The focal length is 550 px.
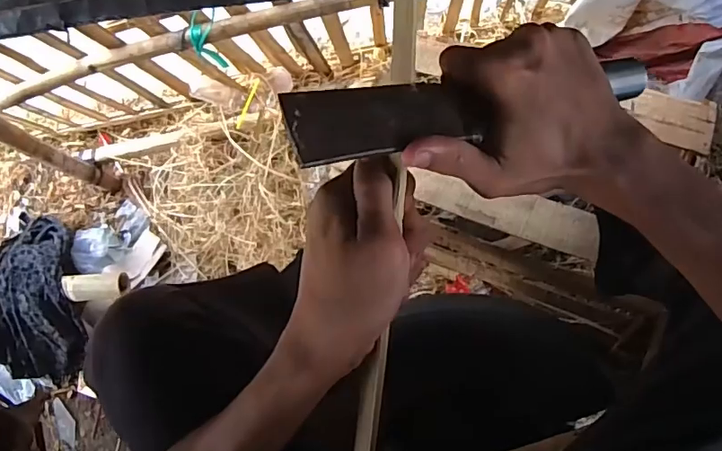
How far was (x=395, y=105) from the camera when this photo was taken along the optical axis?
25.8 cm

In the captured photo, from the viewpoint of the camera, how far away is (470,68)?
26.9cm

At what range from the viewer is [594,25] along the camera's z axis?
103.8cm

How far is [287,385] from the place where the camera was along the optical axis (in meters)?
0.27

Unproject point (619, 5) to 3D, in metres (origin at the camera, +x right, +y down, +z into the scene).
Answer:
(0.523, -0.416, 0.948)

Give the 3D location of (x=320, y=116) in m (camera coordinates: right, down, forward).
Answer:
(-0.018, -0.047, 0.238)

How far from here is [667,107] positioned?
0.84m

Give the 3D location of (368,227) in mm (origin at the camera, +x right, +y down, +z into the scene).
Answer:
(3, 1, 263)

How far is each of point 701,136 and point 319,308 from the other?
0.85 meters

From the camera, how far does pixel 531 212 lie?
0.91 metres

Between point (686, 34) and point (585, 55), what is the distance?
91.5 centimetres

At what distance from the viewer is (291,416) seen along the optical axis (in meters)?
0.29

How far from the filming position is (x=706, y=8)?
2.677ft

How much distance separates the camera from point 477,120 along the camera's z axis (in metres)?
0.27
